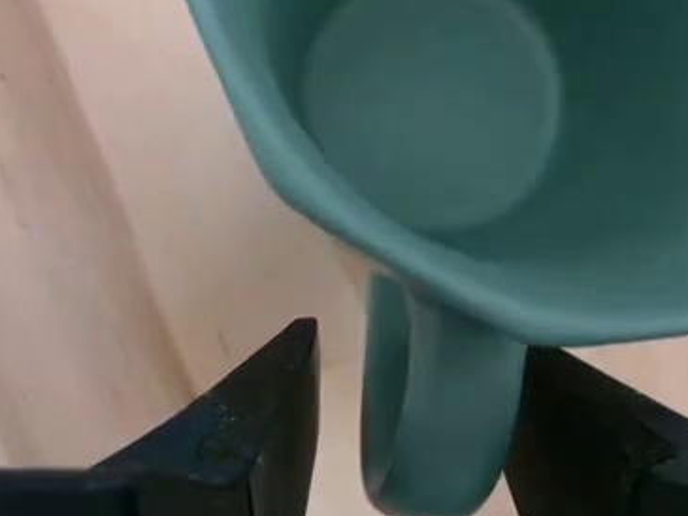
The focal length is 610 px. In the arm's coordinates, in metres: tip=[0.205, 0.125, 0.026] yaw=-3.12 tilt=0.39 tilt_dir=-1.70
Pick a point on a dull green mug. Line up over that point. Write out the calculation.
Dull green mug: at (594, 96)
Where the gripper would land: (407, 337)
Error right in the picture ≈ 0.045 m
Error up in the picture ≈ 0.049 m
Picture right, in the arm's axes = (cos(yaw), sin(yaw)) = (cos(-3.12), sin(-3.12)) = (-1.000, -0.022)
Picture up, in the arm's axes = (-sin(yaw), cos(yaw)) = (0.022, -1.000)
Move = error right * picture right + error up * picture up = 0.045 * (-1.000, -0.022) + 0.049 * (0.022, -1.000) = (-0.044, -0.050) m
New position = tip + move = (0.205, 0.125) + (-0.044, -0.050) = (0.161, 0.075) m
Distance to move = sqrt((-0.044)^2 + (-0.050)^2) = 0.067 m
Lined up before moving (within 0.02 m)? 0.067 >= 0.02, so no
